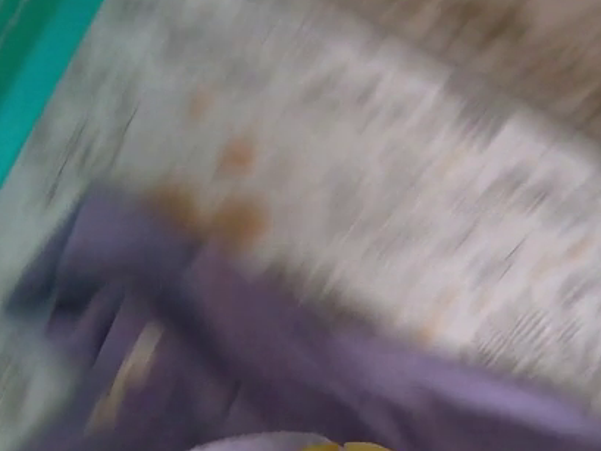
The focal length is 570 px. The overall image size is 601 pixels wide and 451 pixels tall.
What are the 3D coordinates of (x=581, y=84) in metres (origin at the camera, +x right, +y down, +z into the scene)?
(0.208, -0.104, 0.418)

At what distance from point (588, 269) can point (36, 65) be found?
0.397 metres

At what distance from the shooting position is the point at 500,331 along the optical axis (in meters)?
0.398

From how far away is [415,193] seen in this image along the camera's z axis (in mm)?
386

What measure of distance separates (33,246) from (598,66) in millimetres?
377

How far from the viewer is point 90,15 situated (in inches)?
8.89

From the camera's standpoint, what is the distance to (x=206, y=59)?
0.347m

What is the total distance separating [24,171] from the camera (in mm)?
308

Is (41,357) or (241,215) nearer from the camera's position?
(41,357)

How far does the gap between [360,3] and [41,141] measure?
0.729 feet

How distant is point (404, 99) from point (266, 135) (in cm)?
10.3

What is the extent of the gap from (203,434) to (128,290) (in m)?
0.092

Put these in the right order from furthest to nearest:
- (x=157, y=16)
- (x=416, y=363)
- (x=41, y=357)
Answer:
(x=416, y=363) → (x=157, y=16) → (x=41, y=357)

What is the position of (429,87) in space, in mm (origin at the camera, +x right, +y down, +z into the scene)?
(90, -96, 399)

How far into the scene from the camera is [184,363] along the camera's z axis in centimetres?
32.3

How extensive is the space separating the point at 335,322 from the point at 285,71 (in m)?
0.160

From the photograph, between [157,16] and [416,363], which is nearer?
[157,16]

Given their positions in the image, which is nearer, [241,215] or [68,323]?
[68,323]

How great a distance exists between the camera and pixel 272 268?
1.137 feet

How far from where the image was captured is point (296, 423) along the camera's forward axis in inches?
13.48

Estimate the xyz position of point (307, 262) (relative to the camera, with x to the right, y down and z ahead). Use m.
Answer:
(0.005, 0.023, 0.355)

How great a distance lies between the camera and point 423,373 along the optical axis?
37.4 centimetres

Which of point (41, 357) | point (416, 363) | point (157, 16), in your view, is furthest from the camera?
point (416, 363)
